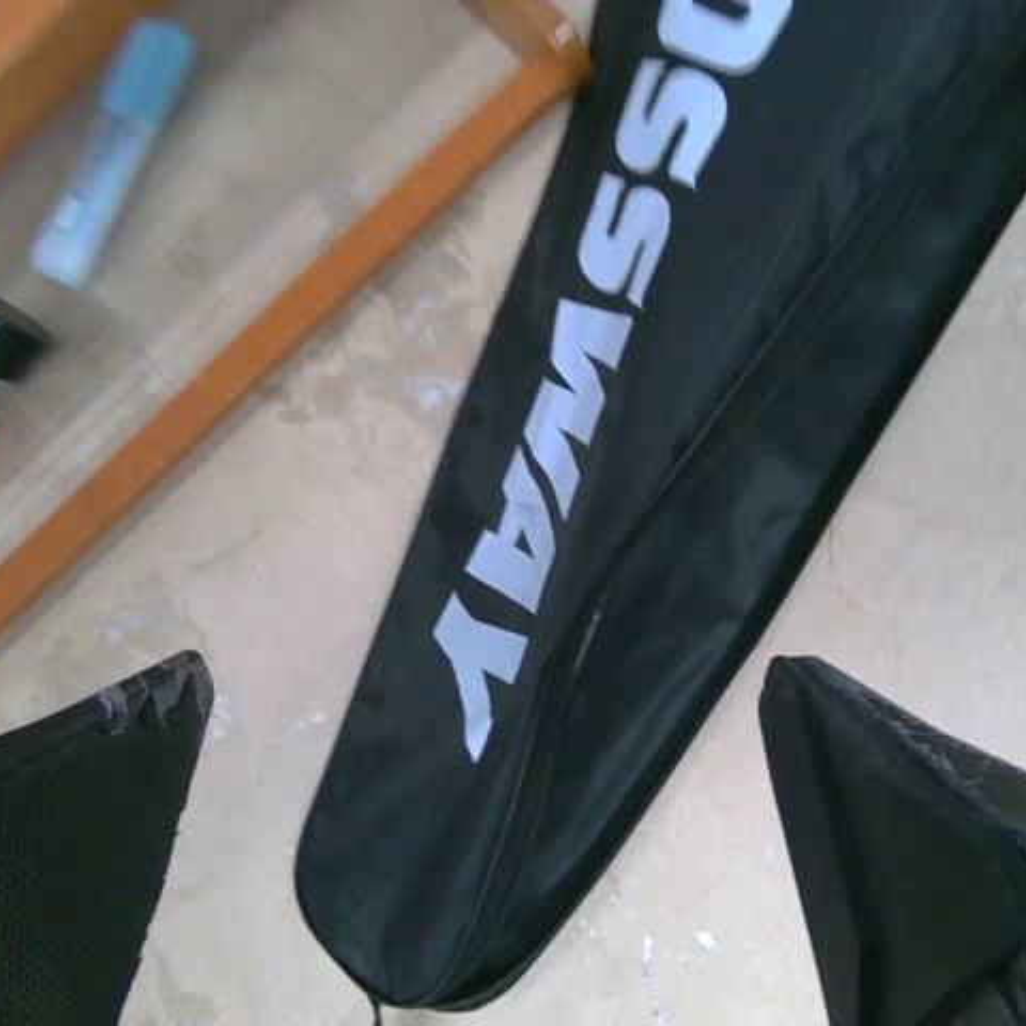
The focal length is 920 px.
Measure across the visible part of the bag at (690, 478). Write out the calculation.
Physical size ~ 14.8 cm
Edge pixels: (482, 354), (811, 550)
Size in pixels = sqrt((811 - 482)**2 + (550 - 354)**2) = 383 px
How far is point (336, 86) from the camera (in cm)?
39.9
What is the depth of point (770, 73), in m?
0.312
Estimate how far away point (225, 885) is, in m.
0.364
